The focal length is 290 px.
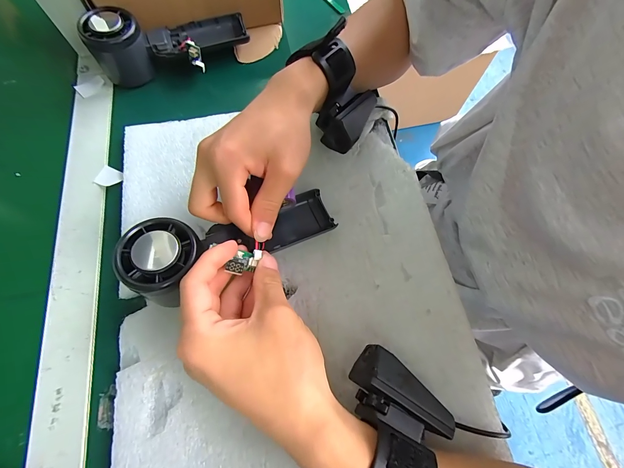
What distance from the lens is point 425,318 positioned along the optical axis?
0.242 m

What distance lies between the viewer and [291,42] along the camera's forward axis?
0.365 metres

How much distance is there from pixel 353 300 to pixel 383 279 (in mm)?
32

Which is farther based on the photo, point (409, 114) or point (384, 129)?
point (409, 114)

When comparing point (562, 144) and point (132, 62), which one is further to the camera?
point (132, 62)

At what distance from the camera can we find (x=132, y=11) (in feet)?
1.001

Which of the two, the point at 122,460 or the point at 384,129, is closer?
the point at 122,460

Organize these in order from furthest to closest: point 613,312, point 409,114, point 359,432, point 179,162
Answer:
point 409,114 → point 179,162 → point 613,312 → point 359,432

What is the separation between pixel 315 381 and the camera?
15.5 centimetres

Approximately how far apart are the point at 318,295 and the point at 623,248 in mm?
198

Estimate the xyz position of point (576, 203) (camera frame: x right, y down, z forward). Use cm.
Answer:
(18.0, -2.0, 19.8)

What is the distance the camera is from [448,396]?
222 mm

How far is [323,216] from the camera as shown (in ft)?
0.855

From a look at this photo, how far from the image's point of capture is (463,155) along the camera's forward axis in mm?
320

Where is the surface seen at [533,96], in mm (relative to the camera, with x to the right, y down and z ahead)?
(168, -104, 220)

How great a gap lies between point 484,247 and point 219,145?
256 mm

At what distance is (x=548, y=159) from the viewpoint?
0.208 m

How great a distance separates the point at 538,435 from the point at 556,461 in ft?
0.242

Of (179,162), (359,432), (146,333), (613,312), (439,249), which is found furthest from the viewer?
(179,162)

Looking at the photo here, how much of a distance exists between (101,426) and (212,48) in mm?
372

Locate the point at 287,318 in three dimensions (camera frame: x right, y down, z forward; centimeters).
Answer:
(-1.4, 4.9, 17.0)

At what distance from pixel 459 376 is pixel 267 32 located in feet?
1.386

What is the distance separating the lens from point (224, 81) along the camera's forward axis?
13.65 inches
